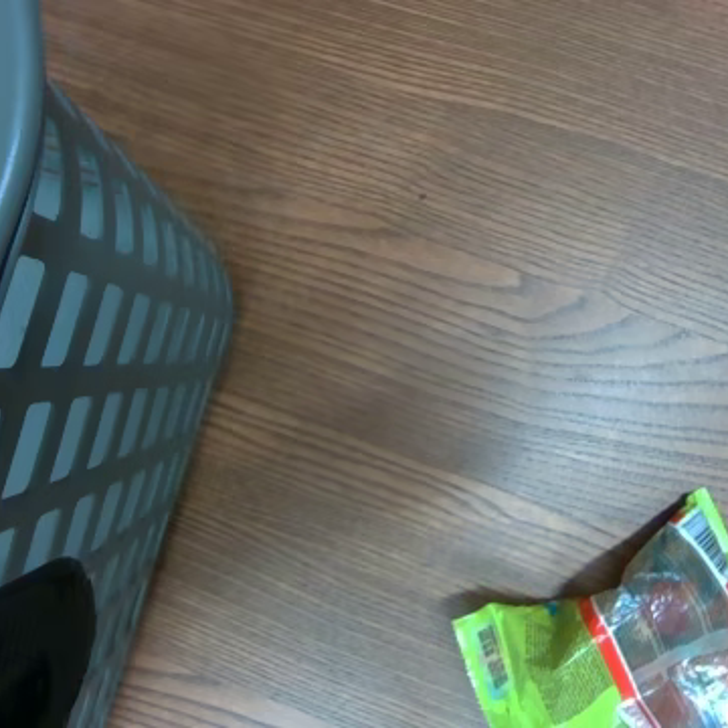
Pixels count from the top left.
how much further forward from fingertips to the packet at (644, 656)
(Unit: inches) 6.6 in
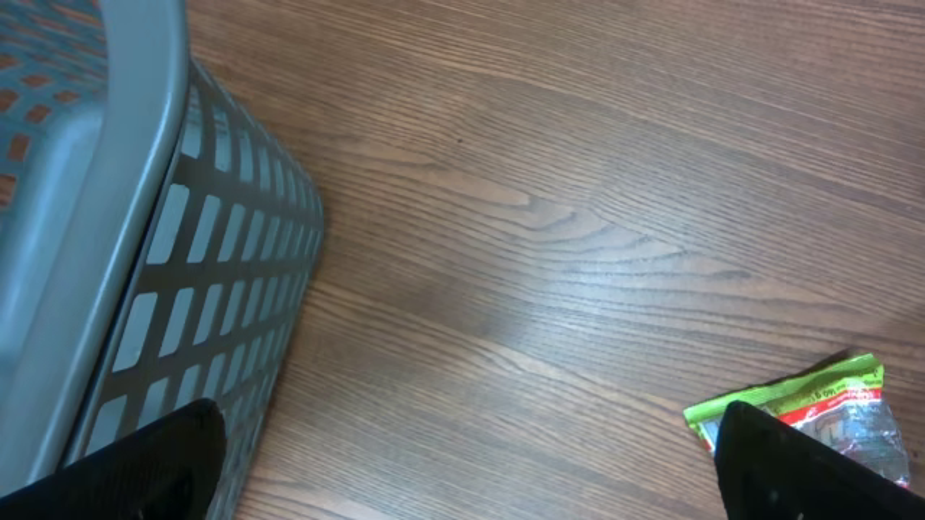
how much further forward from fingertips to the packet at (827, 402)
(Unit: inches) 8.2 in
